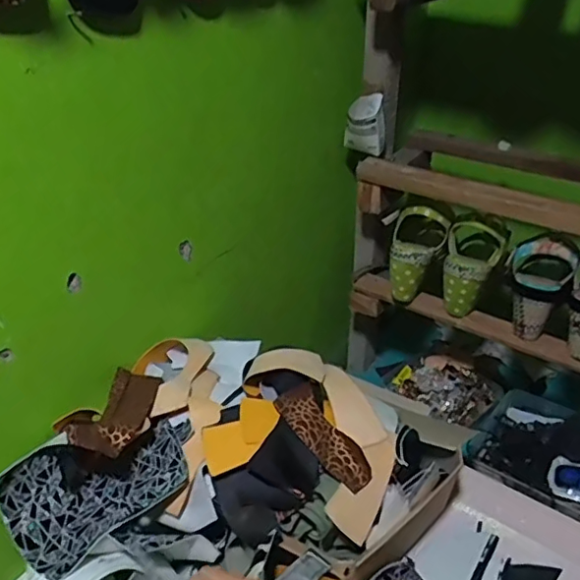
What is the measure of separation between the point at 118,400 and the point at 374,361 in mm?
622

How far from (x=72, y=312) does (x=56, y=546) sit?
22.2cm

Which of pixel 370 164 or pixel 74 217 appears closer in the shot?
pixel 74 217

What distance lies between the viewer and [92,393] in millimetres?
632

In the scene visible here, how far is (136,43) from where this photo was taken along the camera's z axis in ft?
1.74

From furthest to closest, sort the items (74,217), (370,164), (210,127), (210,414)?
(370,164) → (210,127) → (210,414) → (74,217)

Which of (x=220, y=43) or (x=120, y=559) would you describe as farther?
(x=220, y=43)

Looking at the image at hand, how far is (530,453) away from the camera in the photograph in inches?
33.68

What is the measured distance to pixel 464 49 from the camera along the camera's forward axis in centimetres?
103.3

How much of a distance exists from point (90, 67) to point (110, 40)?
30mm

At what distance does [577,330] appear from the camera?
727mm

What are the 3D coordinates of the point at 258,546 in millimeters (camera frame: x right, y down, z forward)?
(-30, 240, 533)

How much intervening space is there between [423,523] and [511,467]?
261mm

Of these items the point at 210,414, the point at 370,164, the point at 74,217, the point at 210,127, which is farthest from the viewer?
the point at 370,164

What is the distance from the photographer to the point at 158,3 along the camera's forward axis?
53.2 cm

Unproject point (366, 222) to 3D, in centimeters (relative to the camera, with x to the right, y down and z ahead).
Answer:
(12.7, -11.2, 94.9)

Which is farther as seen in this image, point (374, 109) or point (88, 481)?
point (374, 109)

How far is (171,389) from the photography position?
2.093 feet

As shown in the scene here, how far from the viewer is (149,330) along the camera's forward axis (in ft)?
2.22

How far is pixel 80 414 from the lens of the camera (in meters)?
0.60

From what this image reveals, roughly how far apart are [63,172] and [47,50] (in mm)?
103

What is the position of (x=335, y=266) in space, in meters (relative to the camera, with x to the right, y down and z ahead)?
(0.081, -0.041, 1.005)

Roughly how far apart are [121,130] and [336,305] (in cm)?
56.9
